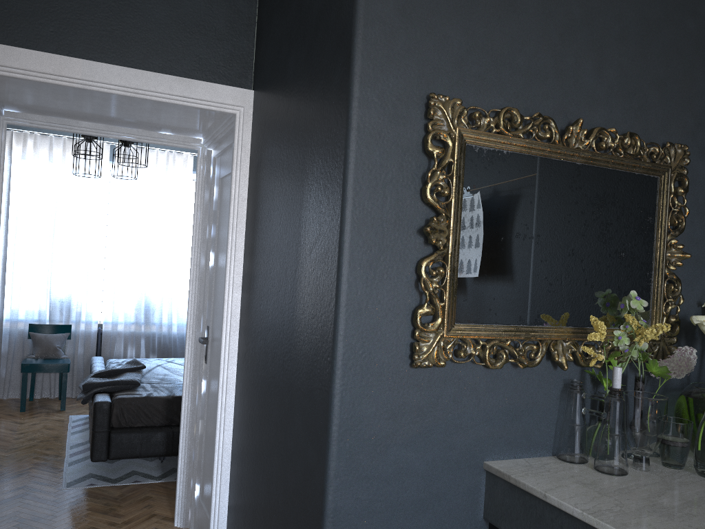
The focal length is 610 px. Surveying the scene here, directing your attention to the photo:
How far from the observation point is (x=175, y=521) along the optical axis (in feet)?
11.5

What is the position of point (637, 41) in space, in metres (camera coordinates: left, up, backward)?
(-0.95, 0.78, -2.04)

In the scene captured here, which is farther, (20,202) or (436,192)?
(20,202)

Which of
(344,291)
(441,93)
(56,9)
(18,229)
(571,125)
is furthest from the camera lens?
(18,229)

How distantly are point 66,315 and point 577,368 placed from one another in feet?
19.3

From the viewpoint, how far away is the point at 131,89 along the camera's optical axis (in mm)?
2457

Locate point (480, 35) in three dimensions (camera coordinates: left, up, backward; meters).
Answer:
(-0.38, 0.70, -1.79)

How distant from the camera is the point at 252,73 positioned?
267 cm

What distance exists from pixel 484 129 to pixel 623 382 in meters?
0.99

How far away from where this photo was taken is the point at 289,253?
6.73 ft

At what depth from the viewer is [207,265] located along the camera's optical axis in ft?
11.3

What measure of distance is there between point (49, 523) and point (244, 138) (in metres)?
2.49

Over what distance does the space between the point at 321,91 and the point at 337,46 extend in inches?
6.1

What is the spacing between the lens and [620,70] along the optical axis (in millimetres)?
2018

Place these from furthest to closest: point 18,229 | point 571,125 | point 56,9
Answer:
1. point 18,229
2. point 56,9
3. point 571,125

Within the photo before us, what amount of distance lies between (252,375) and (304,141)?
0.96 metres

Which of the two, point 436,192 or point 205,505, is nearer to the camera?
point 436,192

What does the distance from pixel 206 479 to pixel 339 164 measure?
2.21 m

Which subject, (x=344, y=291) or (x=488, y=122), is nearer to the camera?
(x=344, y=291)

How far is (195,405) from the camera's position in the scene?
350 centimetres

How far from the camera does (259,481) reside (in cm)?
222

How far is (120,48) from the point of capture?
2458mm

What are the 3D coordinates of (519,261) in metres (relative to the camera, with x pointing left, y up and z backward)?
(-0.50, 0.04, -1.84)
